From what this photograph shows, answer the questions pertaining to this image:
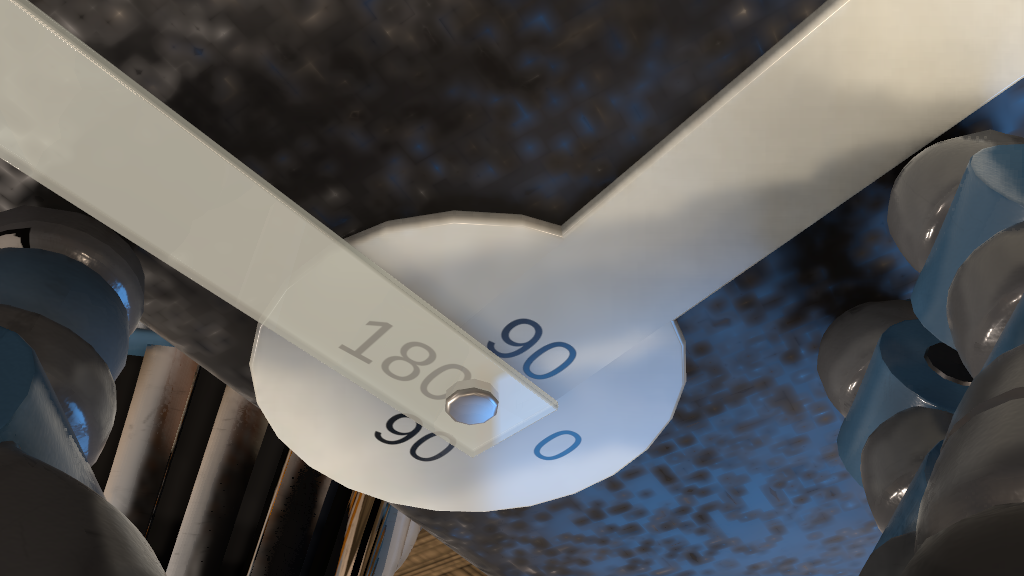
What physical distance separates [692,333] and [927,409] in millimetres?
41

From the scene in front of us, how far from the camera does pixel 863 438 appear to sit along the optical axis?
0.367 ft

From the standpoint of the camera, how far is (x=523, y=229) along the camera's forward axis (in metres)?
0.11

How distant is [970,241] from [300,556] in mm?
486

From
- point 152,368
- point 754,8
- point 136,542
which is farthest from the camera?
point 152,368

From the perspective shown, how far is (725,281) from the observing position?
0.12 metres

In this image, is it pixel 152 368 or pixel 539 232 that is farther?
pixel 152 368

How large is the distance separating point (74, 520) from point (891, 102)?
0.350 feet

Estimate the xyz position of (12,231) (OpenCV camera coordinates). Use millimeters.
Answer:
(-66, -7, 98)

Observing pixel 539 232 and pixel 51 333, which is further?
pixel 539 232

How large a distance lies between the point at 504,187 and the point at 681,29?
0.03m

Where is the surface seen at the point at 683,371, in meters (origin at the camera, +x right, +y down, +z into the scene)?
(0.031, 0.015, 0.135)

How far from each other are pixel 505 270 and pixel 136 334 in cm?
49.1

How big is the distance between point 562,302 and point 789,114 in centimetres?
4.5

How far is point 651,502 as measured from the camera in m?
0.17

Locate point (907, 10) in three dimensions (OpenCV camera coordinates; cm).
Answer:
(4.9, -3.5, 9.2)

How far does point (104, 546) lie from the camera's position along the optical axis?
63 millimetres

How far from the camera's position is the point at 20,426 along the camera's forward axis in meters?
0.07

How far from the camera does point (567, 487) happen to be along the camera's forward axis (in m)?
0.16

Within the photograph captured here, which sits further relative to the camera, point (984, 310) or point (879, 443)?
point (879, 443)

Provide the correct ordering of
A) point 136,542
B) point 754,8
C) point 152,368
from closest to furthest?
1. point 136,542
2. point 754,8
3. point 152,368

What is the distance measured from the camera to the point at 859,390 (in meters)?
0.11

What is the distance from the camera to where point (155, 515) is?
498mm
